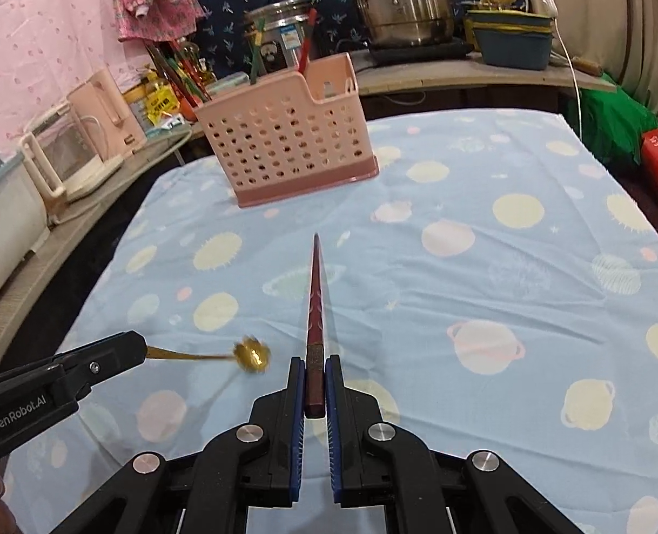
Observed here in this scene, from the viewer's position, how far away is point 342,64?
34.7cm

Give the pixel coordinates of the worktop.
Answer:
(504,301)

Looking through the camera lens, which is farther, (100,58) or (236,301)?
(100,58)

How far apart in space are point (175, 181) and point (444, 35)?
2.548 feet

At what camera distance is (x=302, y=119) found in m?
0.34

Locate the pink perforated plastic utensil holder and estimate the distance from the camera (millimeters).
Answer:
[284,149], 369 millimeters

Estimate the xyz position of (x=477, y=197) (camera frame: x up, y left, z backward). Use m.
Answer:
(0.071, -0.149, -0.308)

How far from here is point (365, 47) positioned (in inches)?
43.39

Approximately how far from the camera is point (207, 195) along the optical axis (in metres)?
0.49

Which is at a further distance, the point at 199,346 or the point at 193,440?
the point at 199,346

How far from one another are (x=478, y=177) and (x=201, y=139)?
78.8cm

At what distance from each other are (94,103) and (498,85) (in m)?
0.95

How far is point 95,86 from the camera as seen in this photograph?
0.56 metres

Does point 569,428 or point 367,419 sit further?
point 569,428

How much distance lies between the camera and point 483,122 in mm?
442

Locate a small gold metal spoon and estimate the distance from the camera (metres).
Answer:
[251,354], 0.239 metres

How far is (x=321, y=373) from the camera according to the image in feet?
0.39

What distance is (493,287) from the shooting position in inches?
8.89

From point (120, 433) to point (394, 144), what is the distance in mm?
464

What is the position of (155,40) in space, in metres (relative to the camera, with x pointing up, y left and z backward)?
(0.876, 0.644, -0.931)

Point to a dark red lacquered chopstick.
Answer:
(315, 311)
